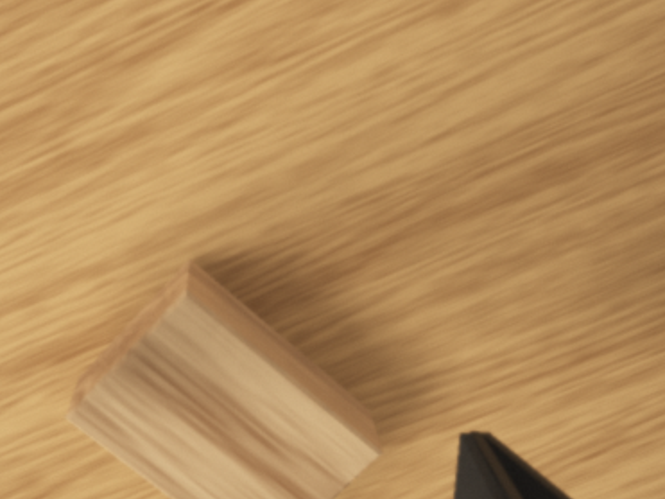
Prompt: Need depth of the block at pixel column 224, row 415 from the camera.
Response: 7.4 inches.

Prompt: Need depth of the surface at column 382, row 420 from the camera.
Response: 8.5 inches.

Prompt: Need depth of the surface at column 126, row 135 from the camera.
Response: 7.3 inches.

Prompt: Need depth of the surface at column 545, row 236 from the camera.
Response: 8.1 inches.

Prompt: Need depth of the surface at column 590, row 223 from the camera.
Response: 8.1 inches.

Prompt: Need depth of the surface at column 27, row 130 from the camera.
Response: 7.2 inches.

